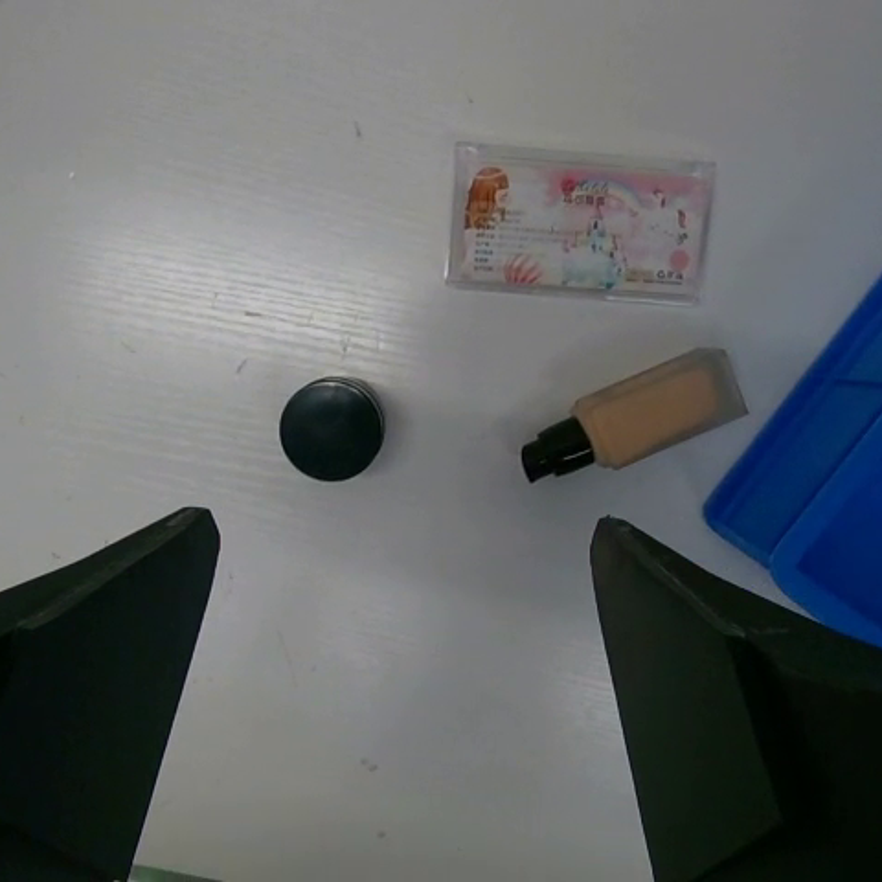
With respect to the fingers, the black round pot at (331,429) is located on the left.
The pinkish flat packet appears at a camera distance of 33 centimeters.
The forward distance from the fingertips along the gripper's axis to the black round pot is 12 centimeters.
